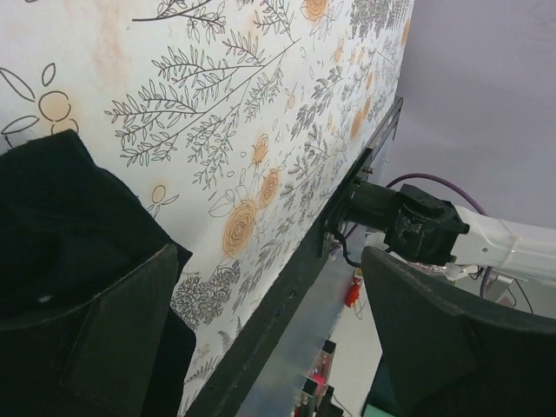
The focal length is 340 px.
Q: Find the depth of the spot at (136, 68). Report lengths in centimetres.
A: 12.3 centimeters, roughly.
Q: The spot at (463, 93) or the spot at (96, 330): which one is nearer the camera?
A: It's the spot at (96, 330).
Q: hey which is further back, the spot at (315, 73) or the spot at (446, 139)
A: the spot at (446, 139)
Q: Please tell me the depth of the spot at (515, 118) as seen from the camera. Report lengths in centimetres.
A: Roughly 57.9 centimeters from the viewpoint.
